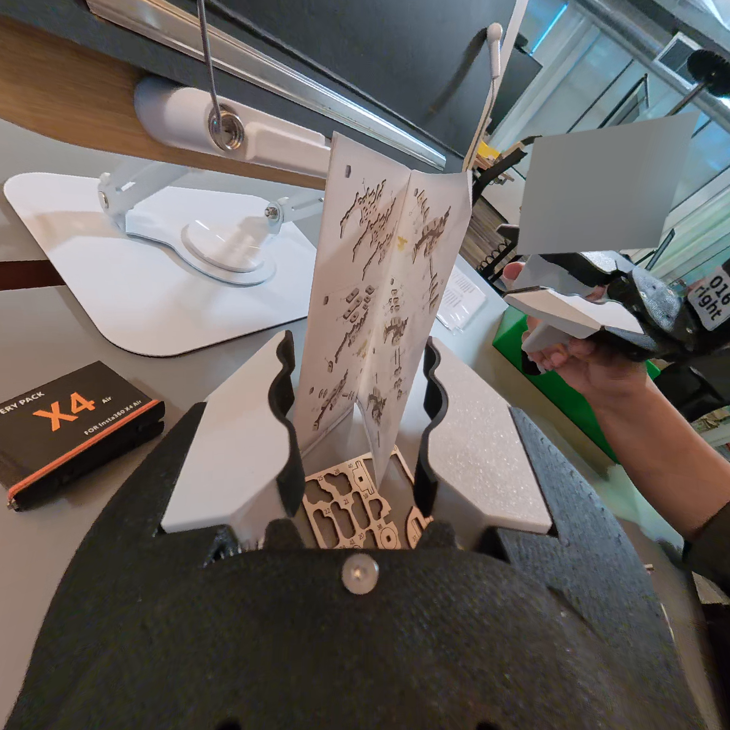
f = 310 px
how far away is the desk near (51, 340) from the black box near (67, 422)
2.6 inches.
Along the viewing direction, how far away is the desk near (51, 340)?
6.3 inches.
How far away does pixel (624, 393) sit from the point where this was shot?
11.7 inches.
what is distance of pixel (725, 54) to the camera
133.0 inches.
